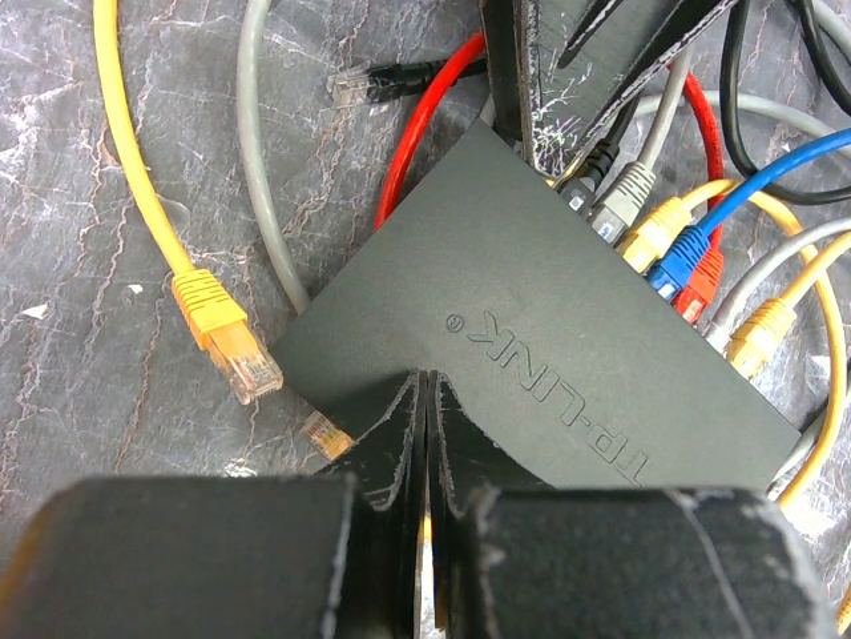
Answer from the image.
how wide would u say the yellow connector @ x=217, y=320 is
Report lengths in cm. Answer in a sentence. To fit around the yellow connector @ x=217, y=320, the fingers should spread 1.4 cm.
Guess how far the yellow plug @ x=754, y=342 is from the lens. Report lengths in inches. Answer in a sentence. The z-distance from the camera to the yellow plug @ x=754, y=342 is 7.7 in.
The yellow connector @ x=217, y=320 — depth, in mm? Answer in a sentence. The yellow connector @ x=217, y=320 appears at a camera distance of 141 mm.
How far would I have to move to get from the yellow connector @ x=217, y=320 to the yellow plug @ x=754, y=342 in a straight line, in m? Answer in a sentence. The yellow connector @ x=217, y=320 and the yellow plug @ x=754, y=342 sit about 0.187 m from each other.
